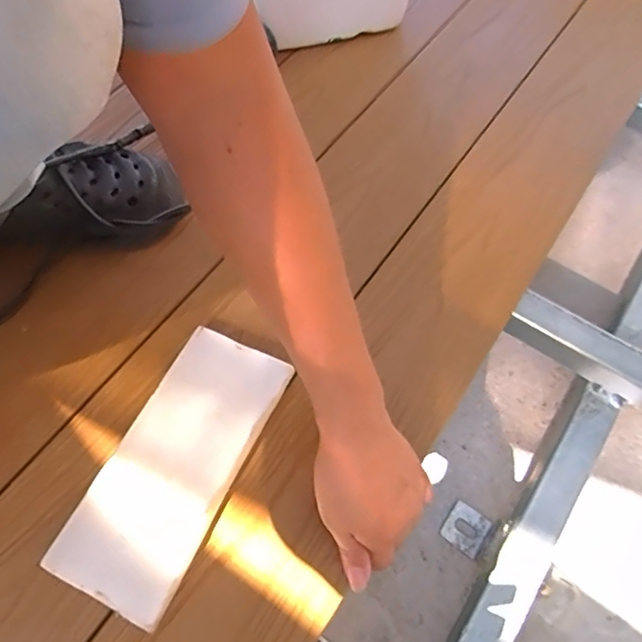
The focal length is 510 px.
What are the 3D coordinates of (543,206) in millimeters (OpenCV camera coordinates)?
(259, -133, 596)

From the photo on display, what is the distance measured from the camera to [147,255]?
0.554m

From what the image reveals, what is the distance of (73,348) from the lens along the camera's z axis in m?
0.505

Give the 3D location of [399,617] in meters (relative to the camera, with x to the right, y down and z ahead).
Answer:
(0.079, 0.300, 0.517)

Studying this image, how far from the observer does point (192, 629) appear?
0.387 metres

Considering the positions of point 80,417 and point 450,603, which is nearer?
point 80,417

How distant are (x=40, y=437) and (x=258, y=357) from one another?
0.672ft

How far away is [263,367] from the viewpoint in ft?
1.548

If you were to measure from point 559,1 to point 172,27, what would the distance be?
84.4 centimetres

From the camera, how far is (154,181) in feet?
1.725

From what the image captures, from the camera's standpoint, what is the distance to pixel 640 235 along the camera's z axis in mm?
737

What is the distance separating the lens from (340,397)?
354mm

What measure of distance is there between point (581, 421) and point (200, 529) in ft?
1.301

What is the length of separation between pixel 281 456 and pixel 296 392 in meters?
0.058

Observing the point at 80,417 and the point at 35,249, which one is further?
the point at 35,249

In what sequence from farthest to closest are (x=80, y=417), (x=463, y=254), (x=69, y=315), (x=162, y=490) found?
(x=463, y=254)
(x=69, y=315)
(x=80, y=417)
(x=162, y=490)

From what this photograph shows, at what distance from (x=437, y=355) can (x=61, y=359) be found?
366mm

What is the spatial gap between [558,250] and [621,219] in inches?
4.49

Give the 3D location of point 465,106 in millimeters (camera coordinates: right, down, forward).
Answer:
(189, -280, 670)

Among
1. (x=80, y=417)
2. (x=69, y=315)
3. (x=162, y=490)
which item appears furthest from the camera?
(x=69, y=315)

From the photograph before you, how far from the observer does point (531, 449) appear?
1.947 feet

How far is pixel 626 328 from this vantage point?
0.579m

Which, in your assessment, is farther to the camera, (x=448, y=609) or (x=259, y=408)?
(x=448, y=609)
